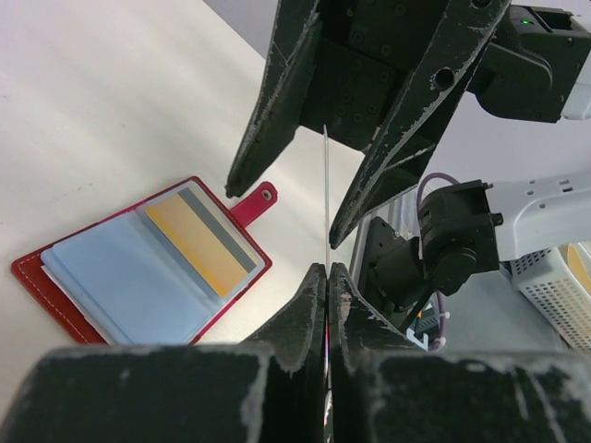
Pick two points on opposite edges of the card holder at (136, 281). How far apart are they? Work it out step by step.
Real size ≈ 15.2 cm
Edge pixels: (59, 322), (248, 233)
Size in the image = √((248 − 59)² + (322 − 233)²) = 209 px
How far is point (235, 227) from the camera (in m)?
0.337
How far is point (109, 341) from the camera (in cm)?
22.7
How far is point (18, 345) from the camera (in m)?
0.204
